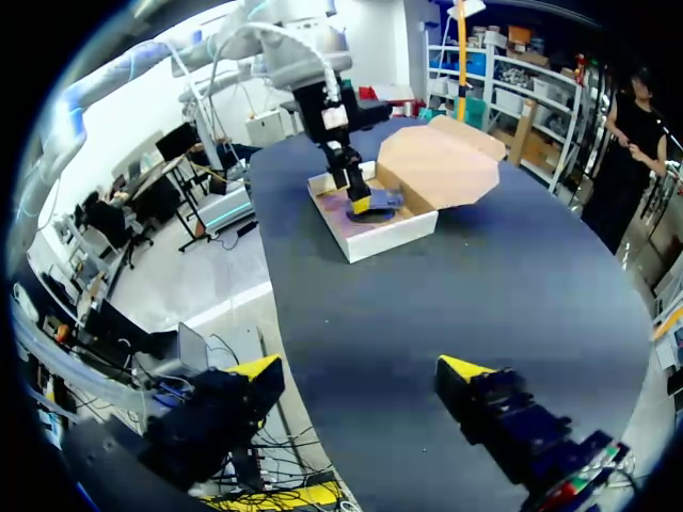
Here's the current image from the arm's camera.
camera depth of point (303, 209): 399 millimetres
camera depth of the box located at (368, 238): 284 millimetres
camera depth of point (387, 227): 286 millimetres
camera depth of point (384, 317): 254 millimetres
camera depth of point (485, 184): 270 millimetres
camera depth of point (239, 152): 1875 millimetres
